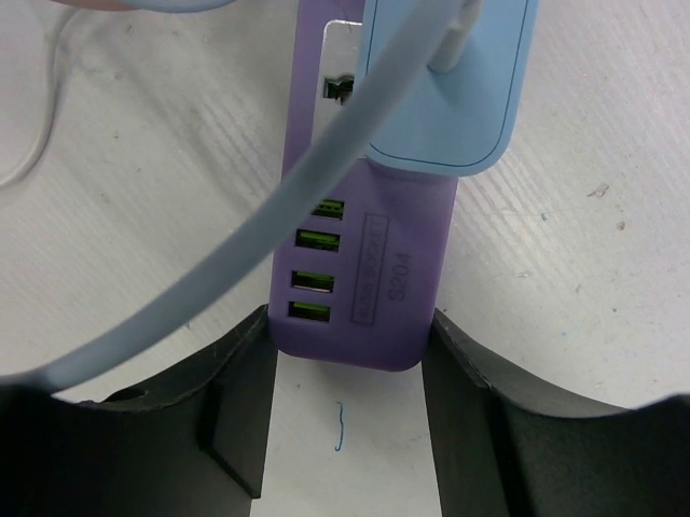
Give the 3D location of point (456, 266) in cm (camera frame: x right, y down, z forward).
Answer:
(3.8, 0.0, 15.6)

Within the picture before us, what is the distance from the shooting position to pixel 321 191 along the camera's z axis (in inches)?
4.79

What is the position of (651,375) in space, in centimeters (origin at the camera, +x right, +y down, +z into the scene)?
(11.4, 4.2, 16.1)

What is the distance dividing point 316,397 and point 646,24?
0.570 feet

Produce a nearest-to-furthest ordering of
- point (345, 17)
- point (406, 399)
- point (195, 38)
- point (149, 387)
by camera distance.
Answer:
point (149, 387) < point (345, 17) < point (195, 38) < point (406, 399)

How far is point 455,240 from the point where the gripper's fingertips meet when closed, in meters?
0.047

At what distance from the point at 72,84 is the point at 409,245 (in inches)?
5.21

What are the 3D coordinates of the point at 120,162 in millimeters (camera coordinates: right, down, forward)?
(-86, -38, 155)

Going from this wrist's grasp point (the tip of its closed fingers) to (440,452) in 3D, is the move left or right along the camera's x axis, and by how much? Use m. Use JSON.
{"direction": "right", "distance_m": 0.025}

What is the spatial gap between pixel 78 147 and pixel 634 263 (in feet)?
0.679

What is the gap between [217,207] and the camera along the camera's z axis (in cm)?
15.7

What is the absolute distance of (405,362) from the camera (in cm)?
13.2

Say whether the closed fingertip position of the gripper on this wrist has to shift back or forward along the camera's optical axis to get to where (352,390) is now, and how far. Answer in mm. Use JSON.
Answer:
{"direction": "forward", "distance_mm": 23}

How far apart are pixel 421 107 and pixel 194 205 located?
0.103m

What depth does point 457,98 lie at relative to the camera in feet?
0.272

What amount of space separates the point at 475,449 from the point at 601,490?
3.7 centimetres

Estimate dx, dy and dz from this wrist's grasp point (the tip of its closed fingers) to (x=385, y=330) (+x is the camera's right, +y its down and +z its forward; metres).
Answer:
(0.011, 0.002, -0.019)

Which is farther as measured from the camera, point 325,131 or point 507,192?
point 507,192

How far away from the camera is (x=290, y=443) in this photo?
0.593ft

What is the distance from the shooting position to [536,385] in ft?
0.264

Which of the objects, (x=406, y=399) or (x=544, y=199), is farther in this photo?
(x=406, y=399)

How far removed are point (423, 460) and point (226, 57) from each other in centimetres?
17.3

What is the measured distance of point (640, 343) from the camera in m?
0.158

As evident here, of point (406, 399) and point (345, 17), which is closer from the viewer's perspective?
point (345, 17)

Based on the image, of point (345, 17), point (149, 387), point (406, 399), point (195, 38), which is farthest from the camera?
point (406, 399)

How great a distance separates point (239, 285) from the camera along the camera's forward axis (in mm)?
164

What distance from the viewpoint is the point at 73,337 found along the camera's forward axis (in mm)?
176
